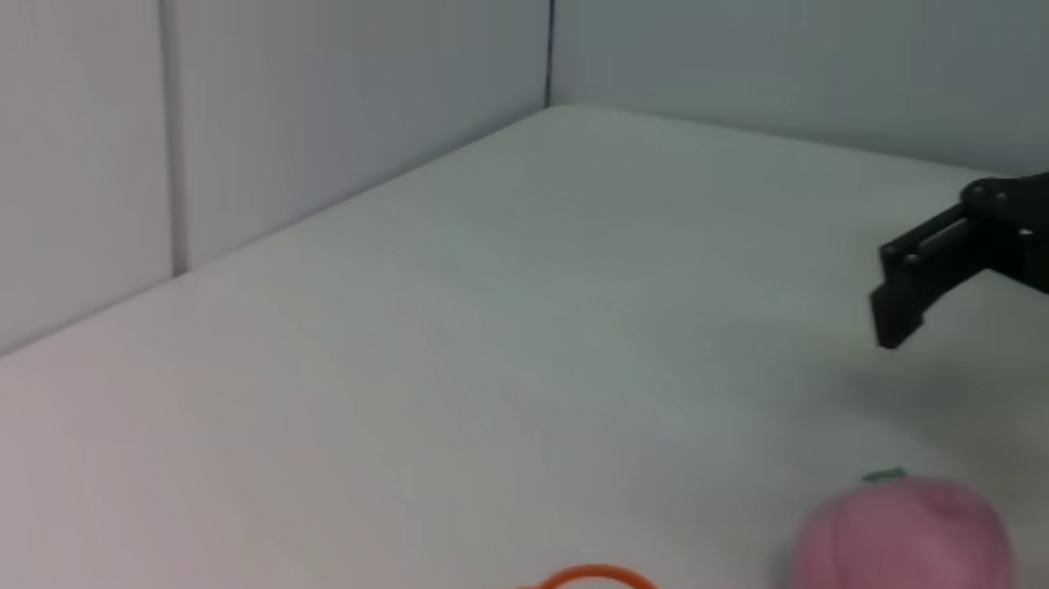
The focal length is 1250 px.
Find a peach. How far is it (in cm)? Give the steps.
Pixel: (902, 563)
Opposite edges: (791, 558), (1013, 558)
Size in pixels = 1013 − 791 = 222 px
Real size ≈ 6.7 cm
Distance = focal length × real size ÷ size in pixels = 1250 × 6.7 ÷ 222 = 37.7 cm
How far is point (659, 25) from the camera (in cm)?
94.6
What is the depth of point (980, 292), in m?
0.675
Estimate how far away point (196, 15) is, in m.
0.611
